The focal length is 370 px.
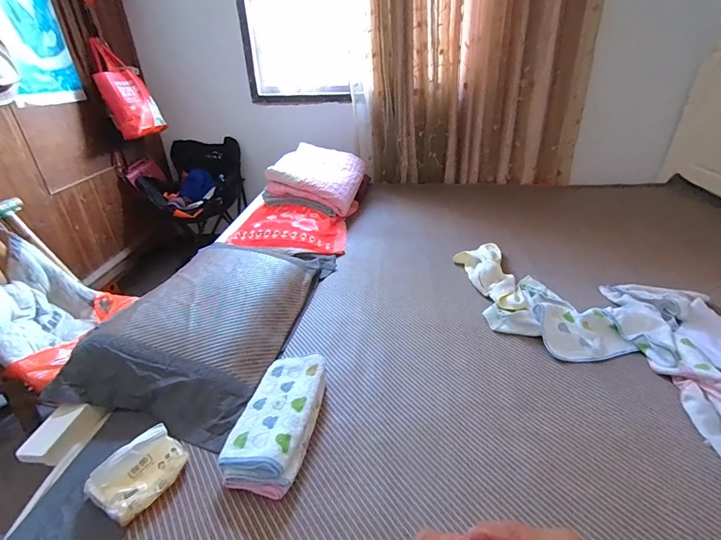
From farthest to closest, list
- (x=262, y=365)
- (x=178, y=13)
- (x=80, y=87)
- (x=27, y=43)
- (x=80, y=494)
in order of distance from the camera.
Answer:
(x=178, y=13) > (x=80, y=87) > (x=27, y=43) > (x=262, y=365) > (x=80, y=494)

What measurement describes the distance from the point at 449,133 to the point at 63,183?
1740mm

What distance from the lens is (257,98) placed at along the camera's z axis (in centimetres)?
202.0

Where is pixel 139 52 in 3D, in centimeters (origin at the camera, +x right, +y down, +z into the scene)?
(-116.8, -115.5, 195.0)

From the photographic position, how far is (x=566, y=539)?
0.932 feet

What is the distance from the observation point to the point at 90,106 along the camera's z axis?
167.7 centimetres

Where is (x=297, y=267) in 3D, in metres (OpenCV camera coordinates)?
(-0.190, -0.007, 1.115)

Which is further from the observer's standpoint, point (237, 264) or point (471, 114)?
point (471, 114)

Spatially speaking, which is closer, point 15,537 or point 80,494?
point 15,537

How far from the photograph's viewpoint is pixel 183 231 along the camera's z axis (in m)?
2.159

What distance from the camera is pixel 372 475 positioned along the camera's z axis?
2.128ft

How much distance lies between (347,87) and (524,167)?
3.315 ft

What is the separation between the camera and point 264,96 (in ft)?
6.536

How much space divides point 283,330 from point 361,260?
428mm

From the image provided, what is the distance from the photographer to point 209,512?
58.7 cm

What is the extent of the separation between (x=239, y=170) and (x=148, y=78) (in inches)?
26.19

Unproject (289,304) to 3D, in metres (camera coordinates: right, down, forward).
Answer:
(-0.190, 0.093, 0.981)

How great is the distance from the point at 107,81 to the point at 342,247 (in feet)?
4.386

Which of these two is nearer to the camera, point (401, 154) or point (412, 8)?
point (412, 8)

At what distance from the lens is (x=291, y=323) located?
956mm

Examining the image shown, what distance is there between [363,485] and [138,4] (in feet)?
7.796

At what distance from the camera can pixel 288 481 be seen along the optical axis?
0.592 meters

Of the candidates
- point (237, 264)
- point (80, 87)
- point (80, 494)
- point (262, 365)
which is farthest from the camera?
point (80, 87)
